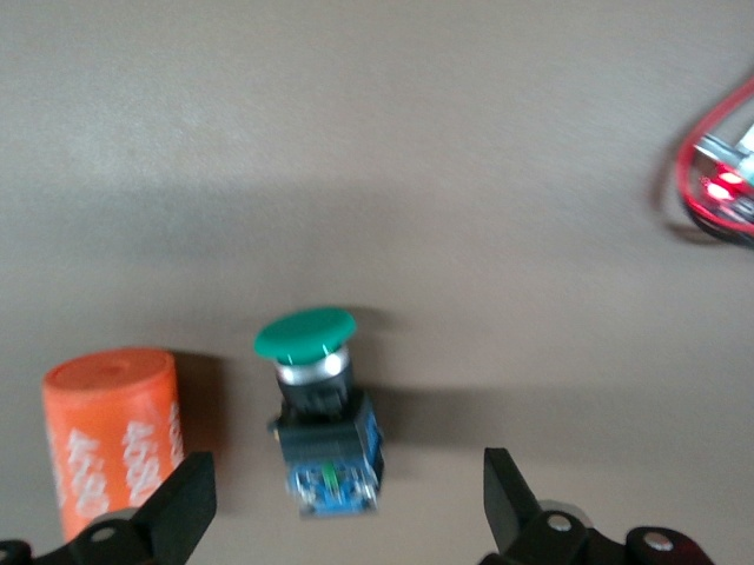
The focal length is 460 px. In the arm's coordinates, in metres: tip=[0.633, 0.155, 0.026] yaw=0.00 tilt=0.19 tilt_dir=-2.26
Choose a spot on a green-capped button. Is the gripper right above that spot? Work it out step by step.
Green-capped button: at (304, 336)
Spot straight below the gripper: (355, 448)
Offset right in the image ≈ -0.018 m
Offset up in the image ≈ 0.043 m
Image right, in the arm's axes = (cos(yaw), sin(yaw)) = (cos(0.00), sin(0.00)) = (1.000, 0.000)
Image up, in the arm's axes = (-sin(yaw), cos(yaw)) = (0.000, 1.000)
Move = offset right · image right + offset up · image up = -0.018 · (1.000, 0.000) + 0.043 · (0.000, 1.000) = (-0.018, 0.043) m
Goal = tip + move = (0.633, 0.155) + (-0.018, 0.043) = (0.615, 0.198) m
Distance to move = √((-0.018)² + 0.043²) = 0.047 m
Lined up (within 0.02 m)? 0.047 ≥ 0.02, so no
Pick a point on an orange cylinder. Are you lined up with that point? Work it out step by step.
Orange cylinder: at (111, 400)
Spot straight below the gripper: (355, 448)
Offset right in the image ≈ -0.088 m
Offset up in the image ≈ 0.021 m
Image right, in the arm's axes = (cos(yaw), sin(yaw)) = (cos(0.00), sin(0.00)) = (1.000, 0.000)
Image up, in the arm's axes = (-sin(yaw), cos(yaw)) = (0.000, 1.000)
Move = offset right · image right + offset up · image up = -0.088 · (1.000, 0.000) + 0.021 · (0.000, 1.000) = (-0.088, 0.021) m
Goal = tip + move = (0.633, 0.155) + (-0.088, 0.021) = (0.545, 0.176) m
Distance to move = √((-0.088)² + 0.021²) = 0.090 m
Lined up (within 0.02 m)? 0.090 ≥ 0.02, so no
